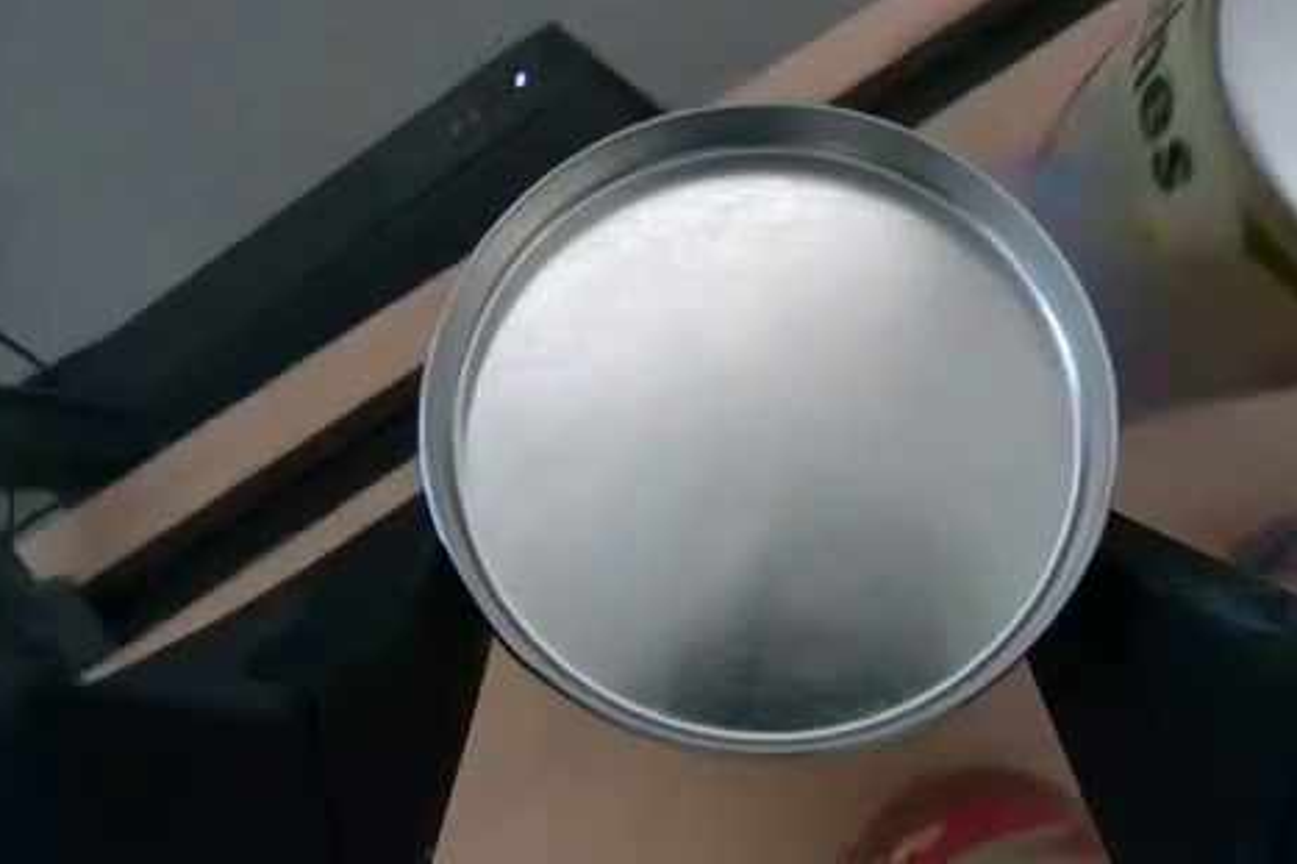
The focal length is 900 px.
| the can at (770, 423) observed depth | 9.1 centimetres |
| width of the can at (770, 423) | 6.9 centimetres |
